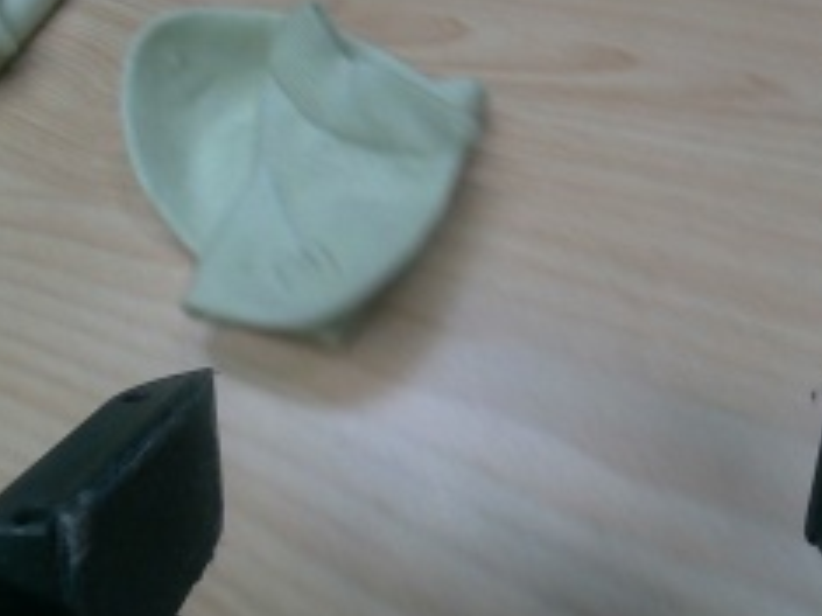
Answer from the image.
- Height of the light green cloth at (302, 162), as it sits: 22 millimetres.
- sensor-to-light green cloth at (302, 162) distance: 181 millimetres.
